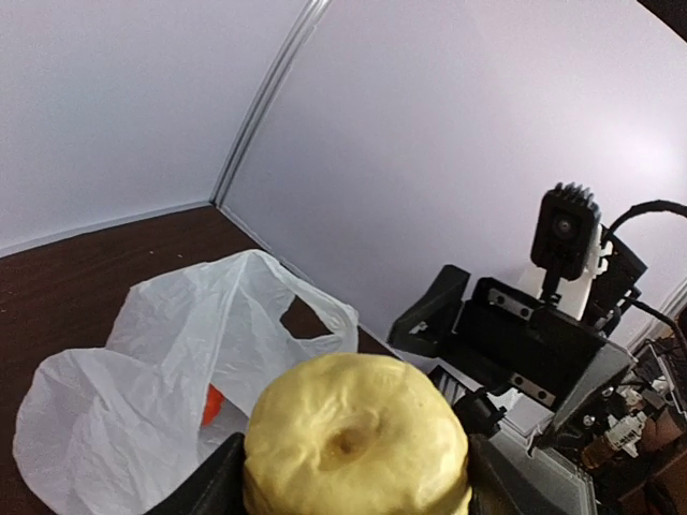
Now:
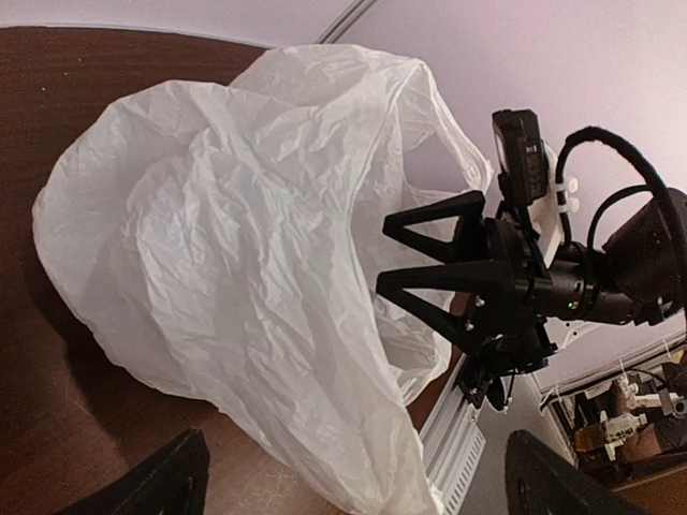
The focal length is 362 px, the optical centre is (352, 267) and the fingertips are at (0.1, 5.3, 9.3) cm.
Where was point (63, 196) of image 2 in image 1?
[30, 439]
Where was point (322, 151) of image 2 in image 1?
[171, 397]
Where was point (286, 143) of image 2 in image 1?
[147, 397]
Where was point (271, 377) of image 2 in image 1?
out of view
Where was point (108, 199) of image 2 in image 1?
[60, 436]
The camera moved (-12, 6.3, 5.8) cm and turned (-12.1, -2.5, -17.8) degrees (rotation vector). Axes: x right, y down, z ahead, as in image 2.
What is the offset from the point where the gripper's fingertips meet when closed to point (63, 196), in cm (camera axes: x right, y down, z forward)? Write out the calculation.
Match in image 1: (30, 439)
Lens distortion: too large to triangulate
Depth by eye ≈ 18.8 cm
Right of the camera ≈ -19.6 cm
Down from the camera ≈ -4.8 cm
Offset = (right, down, depth) − fingertips = (-19.6, -4.8, 18.8) − (0.1, 5.3, 9.3) = (-19.7, -10.1, 9.5) cm
Between the fingers? no
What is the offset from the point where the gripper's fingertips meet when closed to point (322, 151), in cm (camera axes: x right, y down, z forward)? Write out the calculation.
Match in image 1: (171, 397)
Lens distortion: too large to triangulate
Depth by eye ≈ 18.3 cm
Right of the camera ≈ -1.6 cm
Down from the camera ≈ -6.1 cm
Offset = (right, down, depth) − fingertips = (-1.6, -6.1, 18.3) − (0.1, 5.3, 9.3) = (-1.7, -11.4, 9.0) cm
Between the fingers? no
